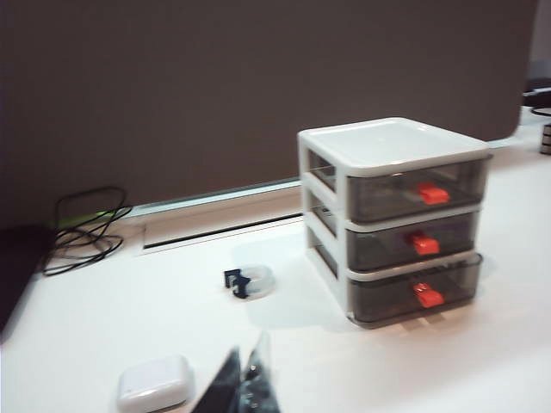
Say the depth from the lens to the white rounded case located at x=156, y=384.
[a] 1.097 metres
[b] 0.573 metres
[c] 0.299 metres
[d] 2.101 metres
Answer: [c]
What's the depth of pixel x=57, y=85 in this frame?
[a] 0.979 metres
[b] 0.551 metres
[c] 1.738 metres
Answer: [b]
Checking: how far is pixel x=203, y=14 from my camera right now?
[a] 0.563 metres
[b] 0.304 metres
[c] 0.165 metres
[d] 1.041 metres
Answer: [a]
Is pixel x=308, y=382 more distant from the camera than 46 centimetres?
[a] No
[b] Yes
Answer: [a]
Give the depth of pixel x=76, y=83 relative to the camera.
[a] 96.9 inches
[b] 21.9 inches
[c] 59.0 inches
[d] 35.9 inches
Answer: [b]
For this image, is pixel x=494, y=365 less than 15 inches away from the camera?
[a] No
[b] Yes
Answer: [b]
